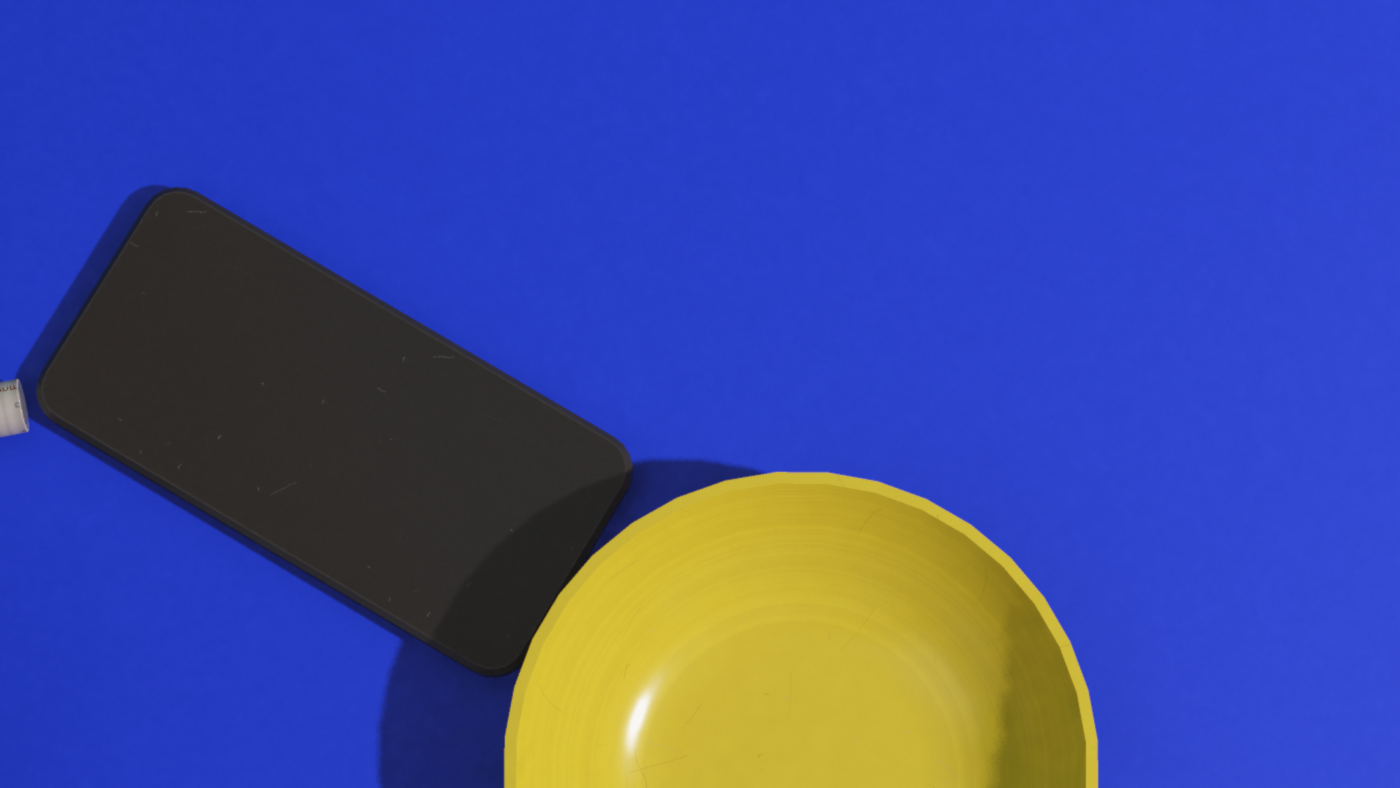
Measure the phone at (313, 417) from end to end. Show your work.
Actual size ≈ 14.9 cm
Endpoints: (94, 287), (575, 573)
Size in the image = √((575 - 94)² + (573 - 287)²) = 560 px
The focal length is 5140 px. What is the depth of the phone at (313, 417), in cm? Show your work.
Distance = focal length × actual size / size in the image = 5140 × 14.9 / 560 = 136.8 cm
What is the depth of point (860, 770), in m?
1.342
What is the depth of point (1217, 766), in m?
1.347
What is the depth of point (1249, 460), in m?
1.360
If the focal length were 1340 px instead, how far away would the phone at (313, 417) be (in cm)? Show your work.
Distance = focal length × actual size / size in the image = 1340 × 14.9 / 560 = 35.7 cm
